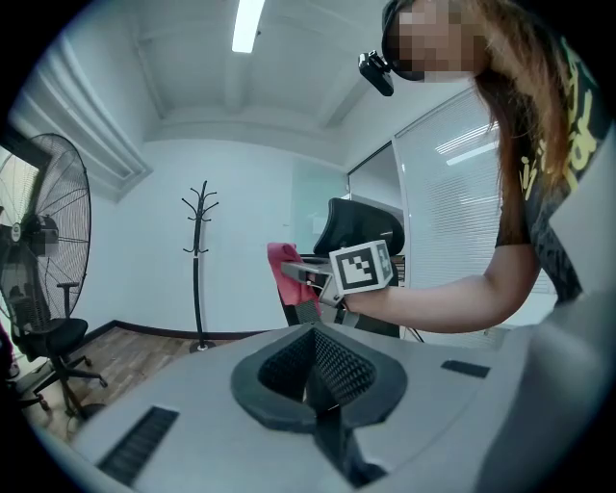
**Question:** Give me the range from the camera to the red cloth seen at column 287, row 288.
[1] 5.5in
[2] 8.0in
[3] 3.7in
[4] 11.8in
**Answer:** [4]

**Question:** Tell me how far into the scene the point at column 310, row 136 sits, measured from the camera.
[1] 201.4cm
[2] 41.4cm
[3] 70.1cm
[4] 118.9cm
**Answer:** [1]

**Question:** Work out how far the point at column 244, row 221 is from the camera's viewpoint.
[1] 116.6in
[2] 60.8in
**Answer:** [2]

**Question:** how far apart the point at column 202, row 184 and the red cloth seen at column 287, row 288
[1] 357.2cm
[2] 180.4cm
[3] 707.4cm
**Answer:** [2]

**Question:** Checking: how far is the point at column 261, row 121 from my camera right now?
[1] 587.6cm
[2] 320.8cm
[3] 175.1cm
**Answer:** [3]

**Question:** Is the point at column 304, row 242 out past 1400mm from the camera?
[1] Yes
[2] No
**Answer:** [1]

